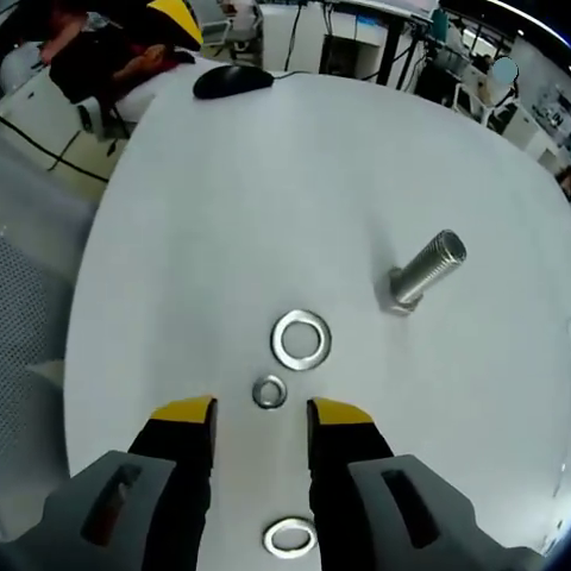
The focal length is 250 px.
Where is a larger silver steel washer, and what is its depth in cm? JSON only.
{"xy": [301, 339], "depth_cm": 13.8}
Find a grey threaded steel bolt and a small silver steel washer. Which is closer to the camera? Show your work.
Grey threaded steel bolt: at (427, 271), depth ≈ 10.2 cm
Small silver steel washer: at (270, 393), depth ≈ 12.8 cm
Comparison: 10.2 < 12.8
Answer: grey threaded steel bolt
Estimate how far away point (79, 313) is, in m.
0.149
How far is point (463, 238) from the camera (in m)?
0.163
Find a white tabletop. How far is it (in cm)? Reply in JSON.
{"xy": [217, 214], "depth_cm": 17.3}
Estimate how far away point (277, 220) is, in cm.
16.9
